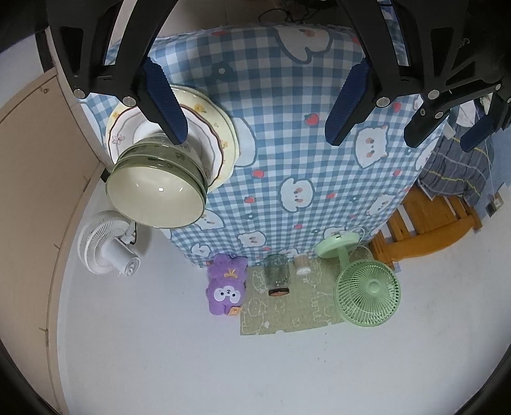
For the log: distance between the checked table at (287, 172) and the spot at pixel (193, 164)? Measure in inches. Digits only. 8.1
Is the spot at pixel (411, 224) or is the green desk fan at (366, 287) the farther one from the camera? spot at pixel (411, 224)
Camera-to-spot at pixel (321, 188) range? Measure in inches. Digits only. 16.1
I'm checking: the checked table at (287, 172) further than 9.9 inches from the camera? yes
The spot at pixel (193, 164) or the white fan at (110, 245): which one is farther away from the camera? white fan at (110, 245)
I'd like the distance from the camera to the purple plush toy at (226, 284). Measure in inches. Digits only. 23.3
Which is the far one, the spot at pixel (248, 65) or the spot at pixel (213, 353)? spot at pixel (213, 353)
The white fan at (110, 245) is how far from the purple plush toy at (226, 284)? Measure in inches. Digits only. 18.7
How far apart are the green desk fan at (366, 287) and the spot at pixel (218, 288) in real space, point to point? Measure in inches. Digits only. 18.0
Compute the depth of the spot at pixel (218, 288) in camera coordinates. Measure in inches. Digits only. 23.2
